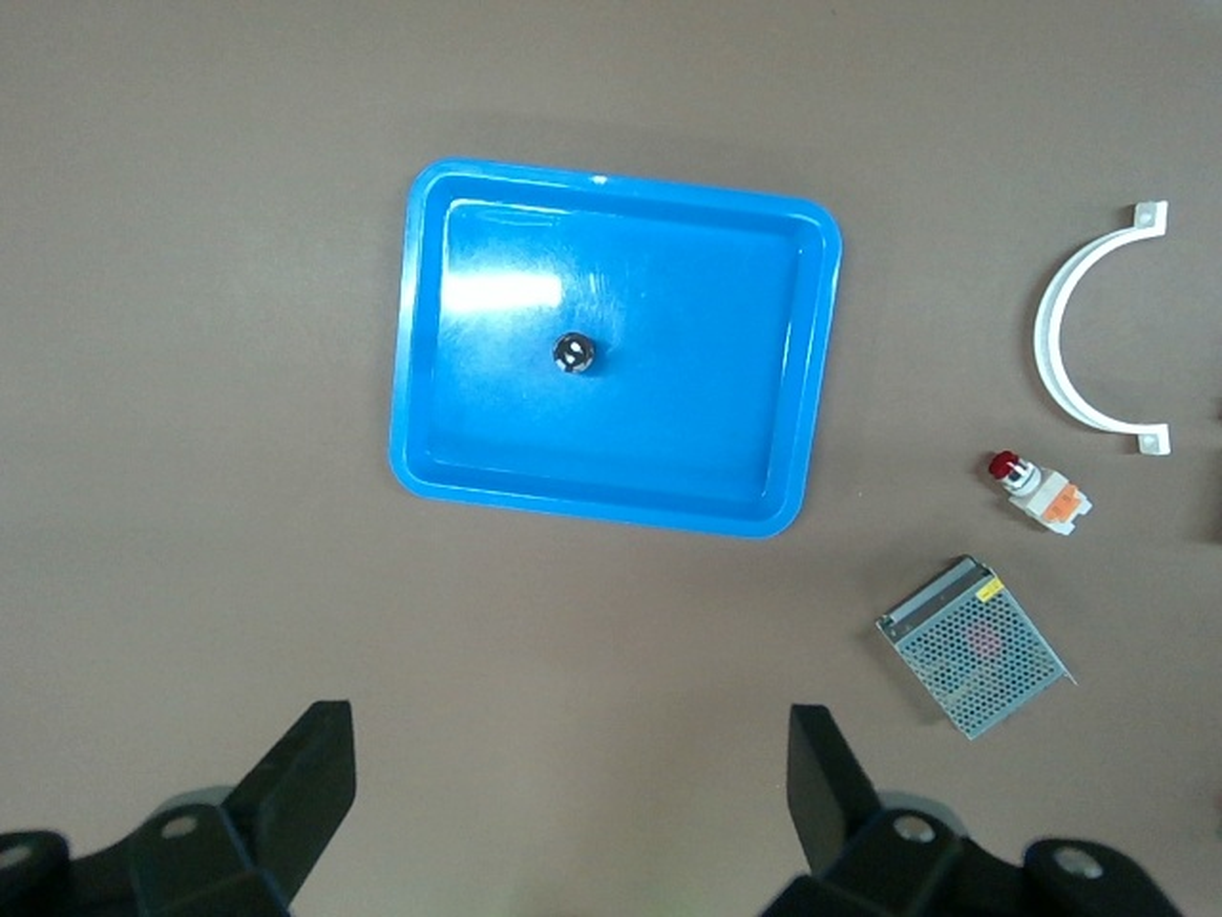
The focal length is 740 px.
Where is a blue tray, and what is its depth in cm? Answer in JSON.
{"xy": [697, 291], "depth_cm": 59.3}
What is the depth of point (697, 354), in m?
0.60
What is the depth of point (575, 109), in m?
0.57
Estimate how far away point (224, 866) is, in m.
0.09
